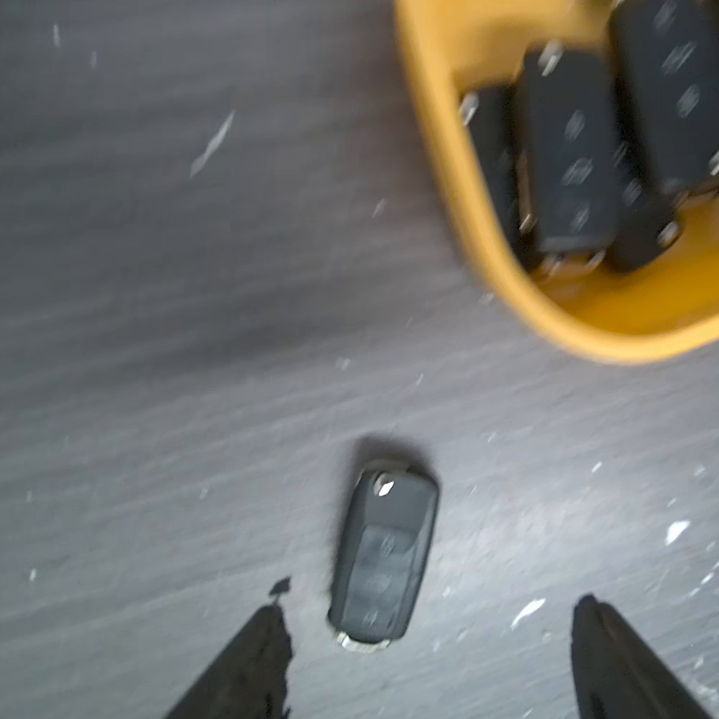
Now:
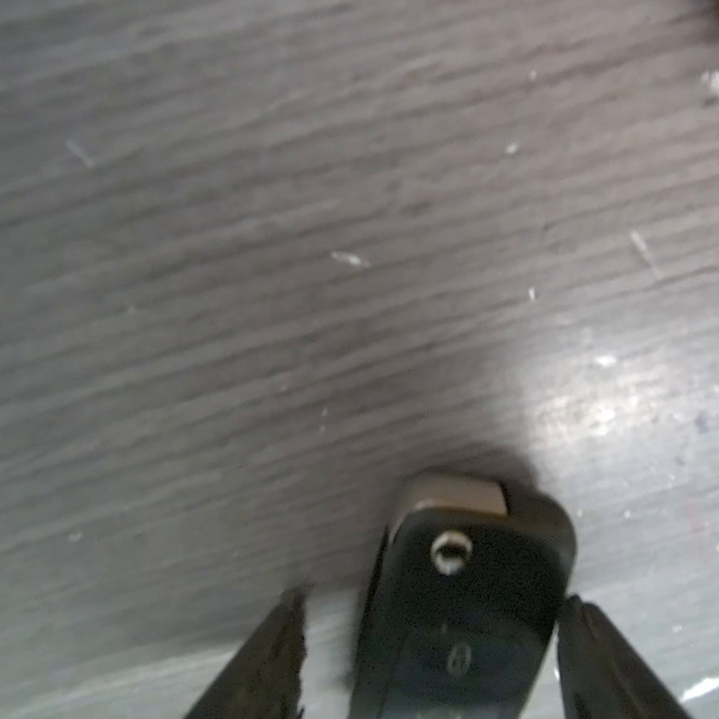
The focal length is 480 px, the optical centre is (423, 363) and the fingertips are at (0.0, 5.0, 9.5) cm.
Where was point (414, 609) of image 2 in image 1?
[367, 517]
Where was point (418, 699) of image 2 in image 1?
[368, 569]
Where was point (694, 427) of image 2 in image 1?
[499, 443]
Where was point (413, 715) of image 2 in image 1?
[366, 579]
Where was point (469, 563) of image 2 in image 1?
[392, 490]
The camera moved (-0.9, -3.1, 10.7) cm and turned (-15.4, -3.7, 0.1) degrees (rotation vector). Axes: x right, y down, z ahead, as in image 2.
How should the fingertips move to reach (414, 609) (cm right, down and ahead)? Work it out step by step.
Match in image 1: (367, 517)
Lens distortion: small
Corrected for the turn = (367, 517) rotated by (15.4, 3.7, -0.1) degrees = (400, 383)
Shift in y = 383 - 609 = -226 px
Pixels from centre = 383 - 363 = 20 px
Depth = (focal length * move down - pixels from centre * move ahead) / shift = (480 * (-3.1) - 20 * 10.7) / (-226) = (-1488 - 214) / (-226) = -1702 / (-226) = 7.5 cm
Right of the camera: about -0.1 cm
Down from the camera: about 3.6 cm
From the fingertips = (right, down, depth) - fingertips = (-0.1, 3.6, 7.5) - (0.0, 5.0, 9.5) = (-0.1, -1.4, -2.0) cm
Between the fingers? no
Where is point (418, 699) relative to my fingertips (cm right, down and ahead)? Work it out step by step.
Match in image 1: (368, 569)
Lens distortion: small
Corrected for the turn = (368, 569) rotated by (15.4, 3.7, -0.1) degrees = (402, 428)
Shift in y = 428 - 699 = -271 px
Pixels from centre = 428 - 363 = 65 px
Depth = (focal length * move down - pixels from centre * move ahead) / shift = (480 * (-3.1) - 65 * 10.7) / (-271) = (-1488 - 695.5) / (-271) = -2183.5 / (-271) = 8.1 cm
Right of the camera: about -0.1 cm
Down from the camera: about 5.3 cm
From the fingertips = (right, down, depth) - fingertips = (-0.1, 5.3, 8.1) - (0.0, 5.0, 9.5) = (-0.1, 0.3, -1.4) cm
Between the fingers? yes
